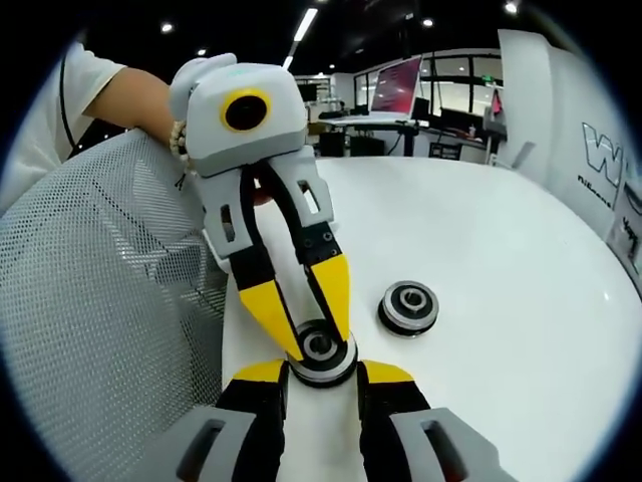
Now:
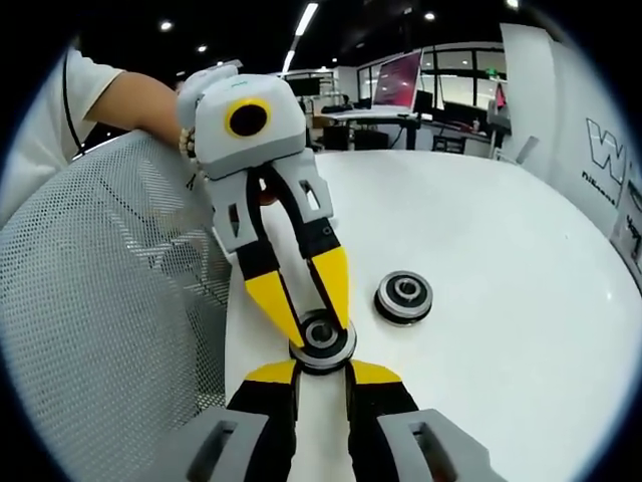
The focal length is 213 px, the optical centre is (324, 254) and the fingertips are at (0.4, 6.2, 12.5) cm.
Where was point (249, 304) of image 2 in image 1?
[244, 316]
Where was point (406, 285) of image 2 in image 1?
[412, 296]
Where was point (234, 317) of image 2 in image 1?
[230, 330]
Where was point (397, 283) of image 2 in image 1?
[402, 294]
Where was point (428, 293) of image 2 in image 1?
[434, 304]
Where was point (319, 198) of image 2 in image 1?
[319, 200]
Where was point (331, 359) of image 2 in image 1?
[331, 372]
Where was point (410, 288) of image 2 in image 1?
[416, 299]
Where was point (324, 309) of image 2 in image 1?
[323, 320]
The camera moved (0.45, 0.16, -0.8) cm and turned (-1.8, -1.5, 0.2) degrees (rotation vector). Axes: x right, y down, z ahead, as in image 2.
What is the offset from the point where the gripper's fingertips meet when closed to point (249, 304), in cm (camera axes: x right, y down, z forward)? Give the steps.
Match in image 1: (244, 316)
Lens distortion: small
Corrected for the turn = (244, 316) rotated by (1.8, 1.5, -0.2) degrees = (251, 309)
Parallax in y = 309 - 304 = 5 px, too small to triangulate
Estimated depth ≈ 16.2 cm
Right of the camera ≈ -6.1 cm
Down from the camera ≈ 4.1 cm
From the fingertips = (right, down, depth) - fingertips = (-6.1, 4.1, 16.2) - (0.4, 6.2, 12.5) = (-6.5, -2.1, 3.7) cm
Between the fingers? no
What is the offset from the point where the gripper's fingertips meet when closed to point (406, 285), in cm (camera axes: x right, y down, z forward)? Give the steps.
Match in image 1: (412, 296)
Lens distortion: too large to triangulate
Estimated depth ≈ 14.3 cm
Right of the camera ≈ 5.9 cm
Down from the camera ≈ 2.2 cm
From the fingertips = (right, down, depth) - fingertips = (5.9, 2.2, 14.3) - (0.4, 6.2, 12.5) = (5.5, -4.0, 1.8) cm
Between the fingers? no
